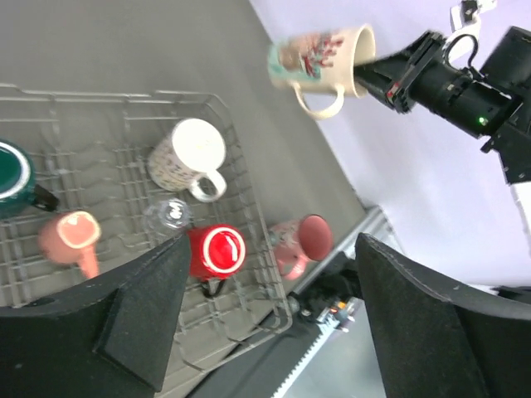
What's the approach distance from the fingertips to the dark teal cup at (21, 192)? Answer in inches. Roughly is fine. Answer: Close to 6 inches.
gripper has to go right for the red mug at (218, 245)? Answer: no
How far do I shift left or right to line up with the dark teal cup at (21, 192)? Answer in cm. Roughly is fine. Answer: Something like 30 centimeters left.
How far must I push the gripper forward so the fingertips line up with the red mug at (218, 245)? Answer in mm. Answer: The red mug at (218, 245): 187 millimeters.
